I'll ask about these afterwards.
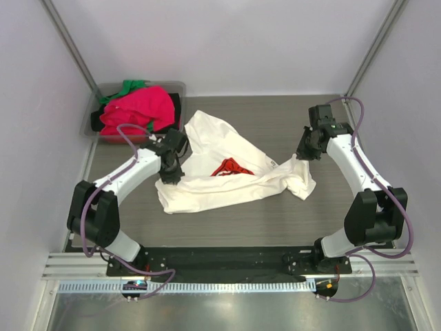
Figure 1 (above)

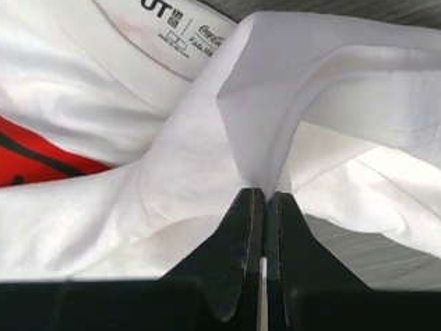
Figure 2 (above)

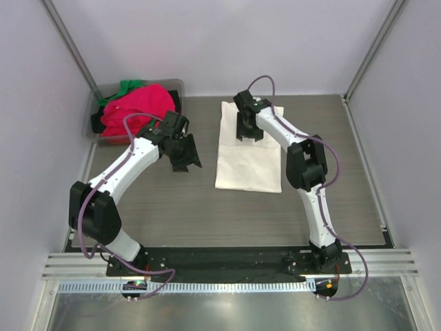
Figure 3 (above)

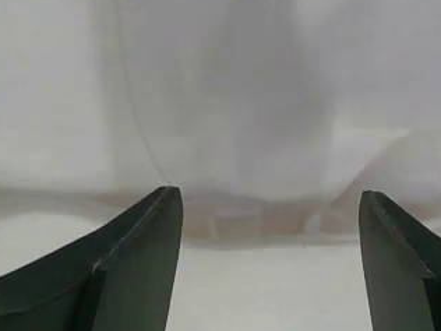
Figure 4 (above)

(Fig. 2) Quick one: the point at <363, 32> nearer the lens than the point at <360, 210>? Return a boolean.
True
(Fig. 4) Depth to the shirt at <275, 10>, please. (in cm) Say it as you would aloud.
Seventeen centimetres
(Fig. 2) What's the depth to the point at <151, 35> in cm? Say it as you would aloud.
Twenty-eight centimetres
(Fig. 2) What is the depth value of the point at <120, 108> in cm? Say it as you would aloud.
Thirty centimetres
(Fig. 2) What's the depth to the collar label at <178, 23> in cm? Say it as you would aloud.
Twenty-seven centimetres
